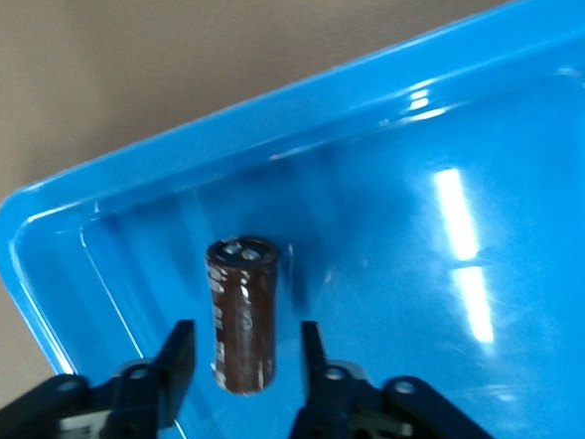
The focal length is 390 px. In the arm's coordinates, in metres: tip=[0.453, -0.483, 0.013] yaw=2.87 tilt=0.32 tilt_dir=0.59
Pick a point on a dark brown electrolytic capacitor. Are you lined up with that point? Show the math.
Dark brown electrolytic capacitor: at (243, 315)
Where the gripper would land: (246, 355)
Offset right in the picture ≈ 0.002 m
Offset up in the picture ≈ 0.025 m
Picture right, in the arm's axes = (cos(yaw), sin(yaw)) = (cos(2.87), sin(2.87)) = (-0.963, 0.268)
Picture up, in the arm's axes = (-sin(yaw), cos(yaw)) = (-0.268, -0.963)
Move = offset right × picture right + offset up × picture up = 0.002 × (-0.963, 0.268) + 0.025 × (-0.268, -0.963) = (-0.009, -0.024) m
Goal = tip + move = (0.453, -0.483) + (-0.009, -0.024) = (0.444, -0.507) m
Distance to move = √((-0.009)² + (-0.024)²) = 0.026 m
Lined up (within 0.02 m)? 0.026 ≥ 0.02, so no
